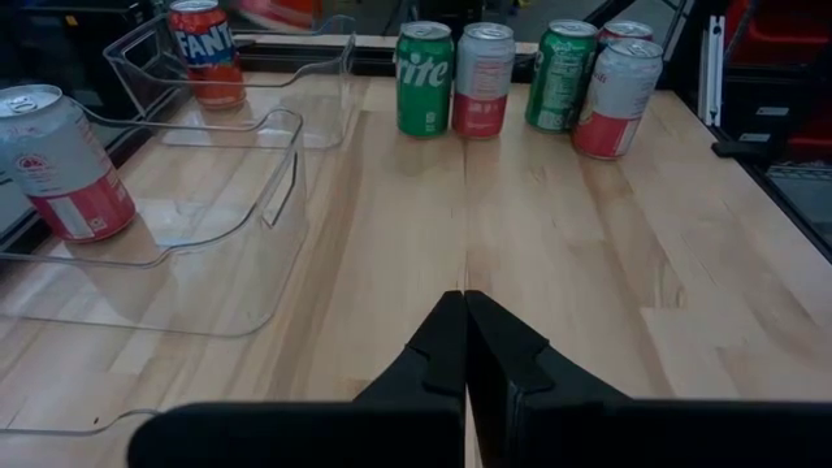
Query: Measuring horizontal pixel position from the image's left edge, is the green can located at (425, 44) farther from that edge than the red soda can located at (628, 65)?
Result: No
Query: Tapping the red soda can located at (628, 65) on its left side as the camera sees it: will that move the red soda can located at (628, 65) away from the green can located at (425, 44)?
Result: Yes
